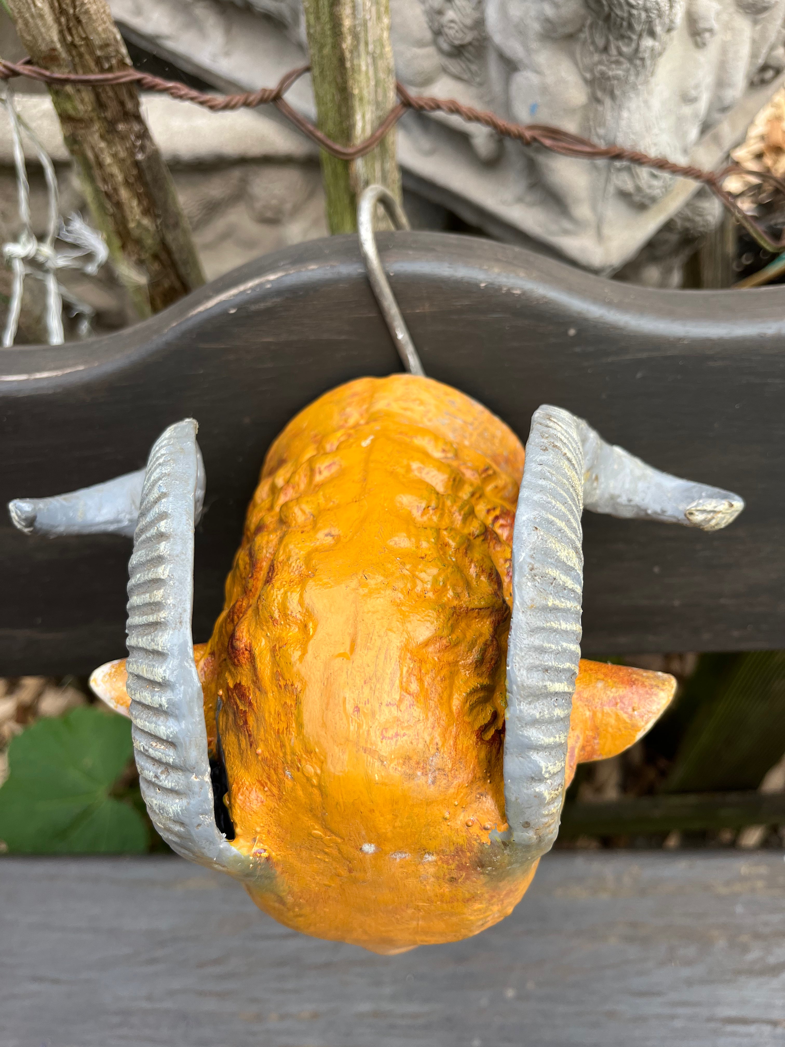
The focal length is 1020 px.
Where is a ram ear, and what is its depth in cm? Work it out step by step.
Position in the image: (612, 710)
Opposite edges: (564, 778), (666, 672)
Span in pixels = √((666 − 564)² + (778 − 672)²) = 147 px
Real span ≈ 4.1 cm
Distance from the camera = focal length × real span / span in pixels = 1020 × 4.1 / 147 = 28.4 cm
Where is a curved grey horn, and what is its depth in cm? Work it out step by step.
Position in the image: (171, 661)
Opposite edges: (158, 438), (186, 856)
Span in pixels = √((186 − 158)² + (856 − 438)²) = 419 px
Real span ≈ 10.2 cm
Distance from the camera = focal length × real span / span in pixels = 1020 × 10.2 / 419 = 24.8 cm
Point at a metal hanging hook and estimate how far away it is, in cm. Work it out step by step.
Position in the image: (380, 273)
Opposite edges: (370, 185), (411, 374)
Span in pixels = √((411 − 370)² + (374 − 185)²) = 193 px
Real span ≈ 6.6 cm
Distance from the camera = focal length × real span / span in pixels = 1020 × 6.6 / 193 = 34.9 cm
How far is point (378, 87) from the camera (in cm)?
37.4
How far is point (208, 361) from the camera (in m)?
0.369
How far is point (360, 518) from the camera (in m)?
0.281
